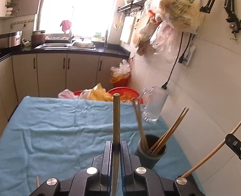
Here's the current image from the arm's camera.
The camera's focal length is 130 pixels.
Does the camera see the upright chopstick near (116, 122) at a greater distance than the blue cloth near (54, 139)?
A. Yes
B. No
B.
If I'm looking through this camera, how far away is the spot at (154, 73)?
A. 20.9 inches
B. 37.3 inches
B.
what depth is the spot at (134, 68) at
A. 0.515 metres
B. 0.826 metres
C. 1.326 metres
C.
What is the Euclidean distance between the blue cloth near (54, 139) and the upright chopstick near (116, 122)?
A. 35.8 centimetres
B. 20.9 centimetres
A.
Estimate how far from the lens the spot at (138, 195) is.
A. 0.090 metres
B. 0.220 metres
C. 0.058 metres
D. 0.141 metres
C.
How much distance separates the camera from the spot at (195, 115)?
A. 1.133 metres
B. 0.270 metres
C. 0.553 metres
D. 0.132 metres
C.
